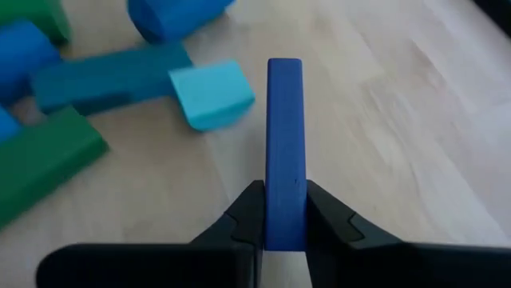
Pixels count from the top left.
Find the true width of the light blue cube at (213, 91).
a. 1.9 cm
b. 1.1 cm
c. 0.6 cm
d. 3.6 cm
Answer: d.
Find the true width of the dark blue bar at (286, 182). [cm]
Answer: 1.4 cm
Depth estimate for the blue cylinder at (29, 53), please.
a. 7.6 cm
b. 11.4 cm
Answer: b.
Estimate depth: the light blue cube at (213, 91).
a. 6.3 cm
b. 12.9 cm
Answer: b.
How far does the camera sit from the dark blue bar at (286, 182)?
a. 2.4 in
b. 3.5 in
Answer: b.
